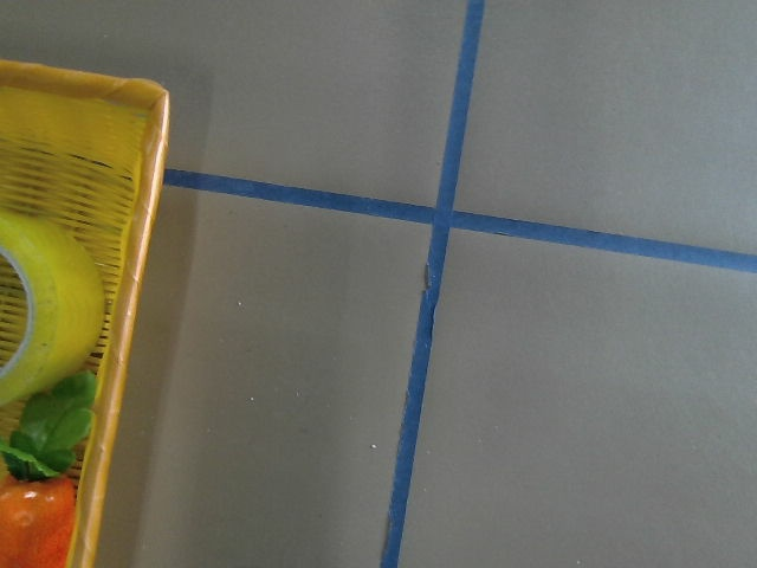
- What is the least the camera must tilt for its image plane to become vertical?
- 88 degrees
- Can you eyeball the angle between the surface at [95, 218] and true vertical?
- 86 degrees
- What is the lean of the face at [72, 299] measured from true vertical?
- 1 degree
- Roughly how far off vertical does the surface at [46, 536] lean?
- 60 degrees
